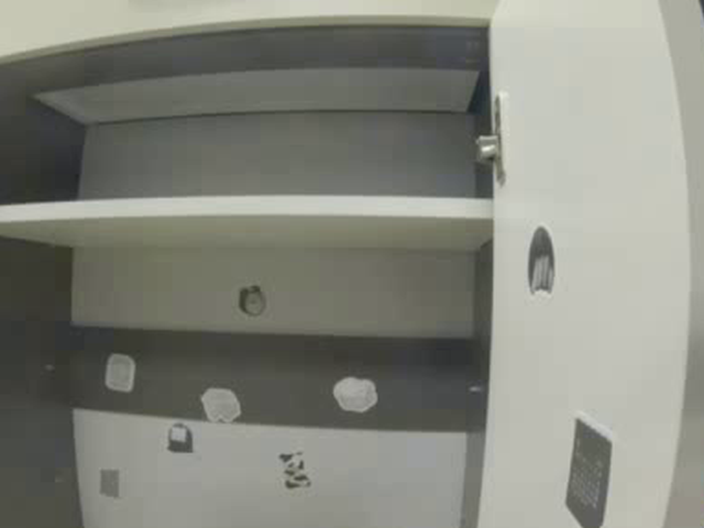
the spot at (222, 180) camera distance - 0.68 metres
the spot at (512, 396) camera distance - 0.30 metres
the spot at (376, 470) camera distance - 0.63 metres
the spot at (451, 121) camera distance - 0.67 metres
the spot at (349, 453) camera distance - 0.64 metres
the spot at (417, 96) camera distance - 0.59 metres
